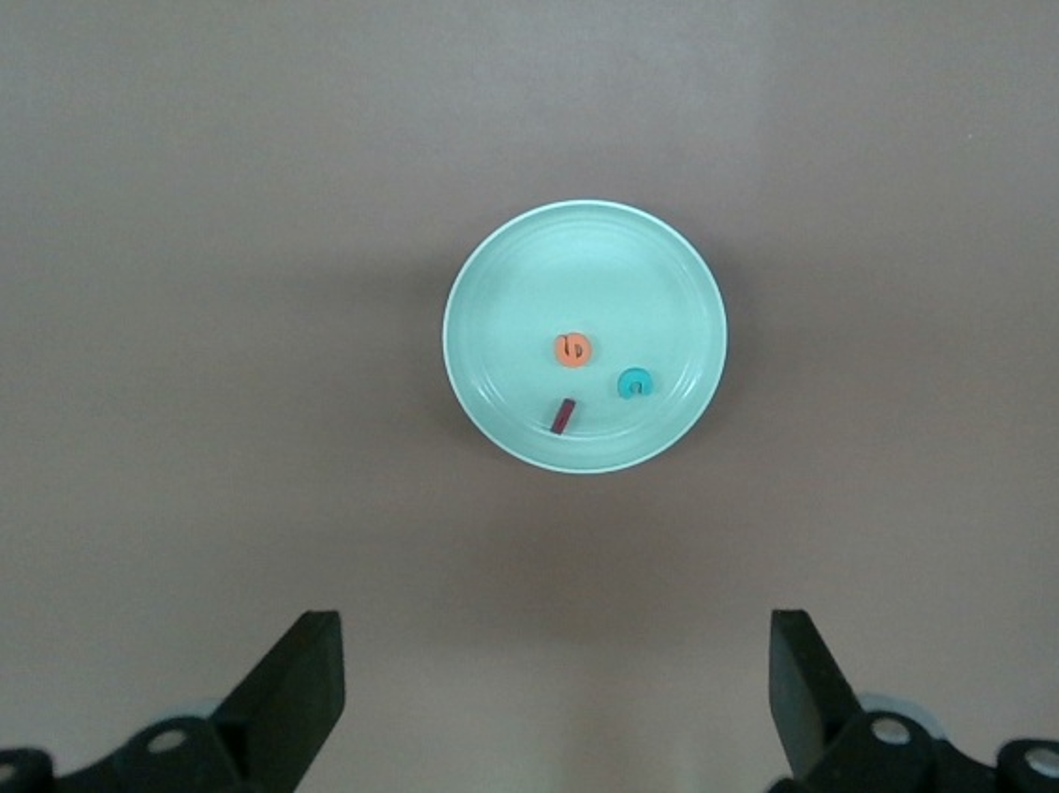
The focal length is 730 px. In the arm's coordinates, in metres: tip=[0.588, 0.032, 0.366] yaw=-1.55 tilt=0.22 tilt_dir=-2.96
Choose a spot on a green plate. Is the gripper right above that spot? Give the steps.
Green plate: at (601, 270)
Going straight down, the gripper lands at: (570, 283)
Offset right in the image ≈ 0.022 m
Offset up in the image ≈ 0.009 m
Image right, in the arm's axes = (cos(yaw), sin(yaw)) = (cos(-1.55), sin(-1.55)) = (0.021, -1.000)
Image up, in the arm's axes = (-sin(yaw), cos(yaw)) = (1.000, 0.021)
Move = offset right * image right + offset up * image up = 0.022 * (0.021, -1.000) + 0.009 * (1.000, 0.021) = (0.009, -0.022) m
New position = tip + move = (0.588, 0.032) + (0.009, -0.022) = (0.597, 0.010) m
Length of the move = sqrt(0.009^2 + (-0.022)^2) = 0.024 m
Lined up (within 0.02 m)? 0.024 >= 0.02, so no
